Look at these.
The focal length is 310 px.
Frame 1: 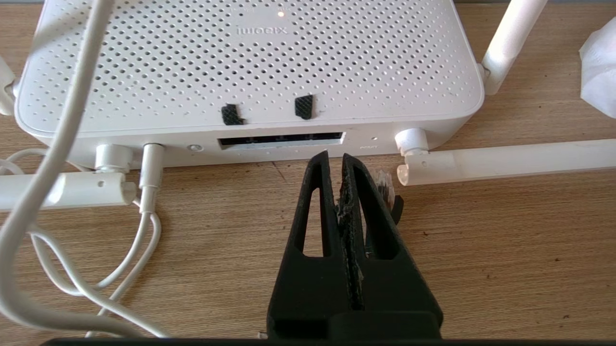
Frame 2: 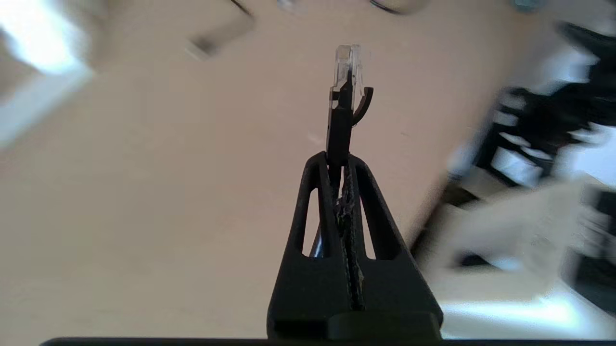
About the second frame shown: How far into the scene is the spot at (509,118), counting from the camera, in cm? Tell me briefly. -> About 48.2 cm.
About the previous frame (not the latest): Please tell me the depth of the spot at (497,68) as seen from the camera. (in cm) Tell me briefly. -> Depth: 15.7 cm.
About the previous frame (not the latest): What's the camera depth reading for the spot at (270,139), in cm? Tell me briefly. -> I'd say 14.1 cm.
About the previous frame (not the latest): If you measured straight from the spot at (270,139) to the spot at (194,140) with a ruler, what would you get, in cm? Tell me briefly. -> 3.3 cm
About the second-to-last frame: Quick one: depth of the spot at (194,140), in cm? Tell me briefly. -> The camera is 13.6 cm from the spot at (194,140).
